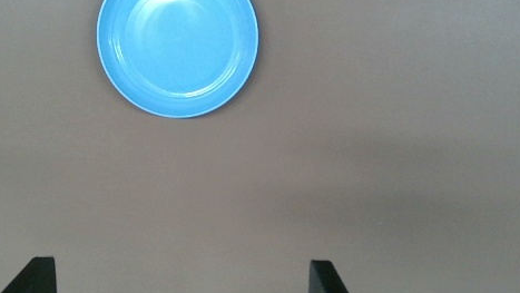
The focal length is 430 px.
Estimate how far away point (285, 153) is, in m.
0.58
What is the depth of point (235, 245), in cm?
60.9
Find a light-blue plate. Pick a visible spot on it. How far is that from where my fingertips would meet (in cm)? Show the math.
Where the fingertips would meet: at (187, 269), depth: about 16.4 cm
Light-blue plate: at (176, 29), depth: about 54.4 cm
Ahead = object depth - fingertip depth = 54.4 - 16.4 = 38.0 cm
Right of the fingertips: about -3.8 cm
Down from the fingertips: about -16.4 cm
Total distance = sqrt(ahead^2 + right^2 + down^2) = sqrt(38.0^2 + (-3.8)^2 + (-16.4)^2) = 41.6 cm
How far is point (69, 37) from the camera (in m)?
0.56
